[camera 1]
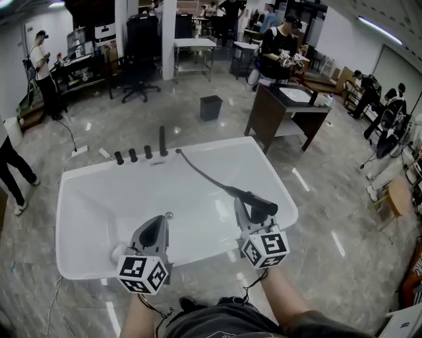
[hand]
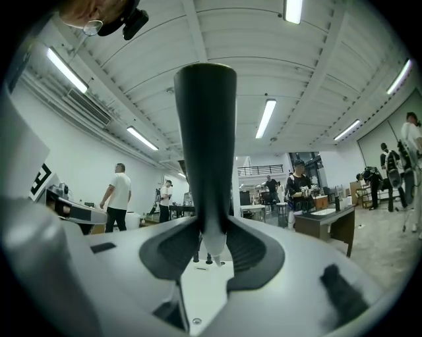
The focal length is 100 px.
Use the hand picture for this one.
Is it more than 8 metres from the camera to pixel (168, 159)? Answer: no
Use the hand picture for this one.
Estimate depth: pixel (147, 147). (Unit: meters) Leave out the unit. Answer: 3.48
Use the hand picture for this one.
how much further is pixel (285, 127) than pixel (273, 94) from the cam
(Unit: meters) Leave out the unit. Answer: 0.77
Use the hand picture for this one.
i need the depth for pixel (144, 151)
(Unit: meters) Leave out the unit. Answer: 3.74
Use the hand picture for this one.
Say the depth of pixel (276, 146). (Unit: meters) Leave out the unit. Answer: 3.47
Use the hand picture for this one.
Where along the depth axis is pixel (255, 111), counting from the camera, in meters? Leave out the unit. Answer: 2.05
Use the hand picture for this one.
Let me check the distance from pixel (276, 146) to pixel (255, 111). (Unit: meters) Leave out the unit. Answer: 2.12
